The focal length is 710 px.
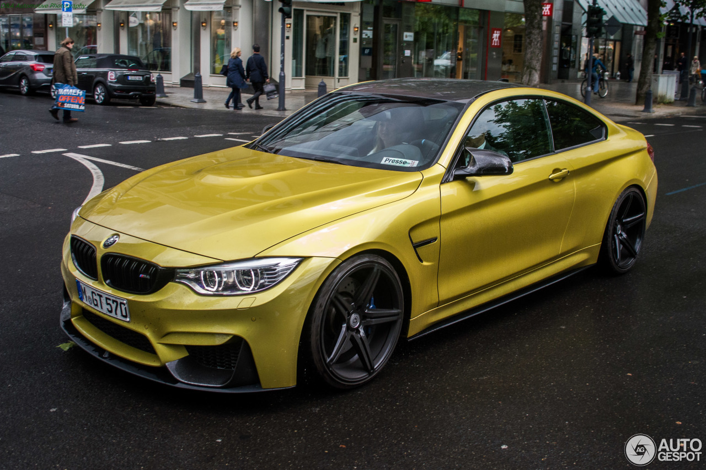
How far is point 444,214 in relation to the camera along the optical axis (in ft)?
12.8

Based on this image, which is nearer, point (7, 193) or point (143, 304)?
point (143, 304)

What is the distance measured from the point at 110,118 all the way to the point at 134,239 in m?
14.7

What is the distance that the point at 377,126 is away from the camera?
176 inches

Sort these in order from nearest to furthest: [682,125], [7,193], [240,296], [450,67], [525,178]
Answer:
1. [240,296]
2. [525,178]
3. [7,193]
4. [682,125]
5. [450,67]

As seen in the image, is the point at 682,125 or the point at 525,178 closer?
the point at 525,178

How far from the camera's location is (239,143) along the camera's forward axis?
13125 millimetres

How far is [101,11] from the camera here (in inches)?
1296

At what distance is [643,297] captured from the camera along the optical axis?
5250mm

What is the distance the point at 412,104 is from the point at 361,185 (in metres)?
1.03

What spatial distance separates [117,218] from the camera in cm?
357

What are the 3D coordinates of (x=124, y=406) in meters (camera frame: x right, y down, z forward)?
(-1.10, 0.82, 3.38)

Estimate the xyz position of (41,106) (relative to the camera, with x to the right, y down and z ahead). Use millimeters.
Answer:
(-8582, -3536, 19406)

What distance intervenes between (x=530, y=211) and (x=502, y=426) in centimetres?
159

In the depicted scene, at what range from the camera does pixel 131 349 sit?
3375 millimetres

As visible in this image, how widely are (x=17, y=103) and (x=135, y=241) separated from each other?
1916 centimetres

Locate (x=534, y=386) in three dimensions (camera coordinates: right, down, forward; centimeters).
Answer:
(97, 81, 376)

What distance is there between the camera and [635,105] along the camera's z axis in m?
26.0

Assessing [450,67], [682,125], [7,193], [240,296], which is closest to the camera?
[240,296]

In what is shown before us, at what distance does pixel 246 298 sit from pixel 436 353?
1498 mm

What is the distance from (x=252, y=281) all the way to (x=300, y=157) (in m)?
1.45

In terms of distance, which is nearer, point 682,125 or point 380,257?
point 380,257

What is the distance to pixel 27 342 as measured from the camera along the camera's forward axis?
411 centimetres
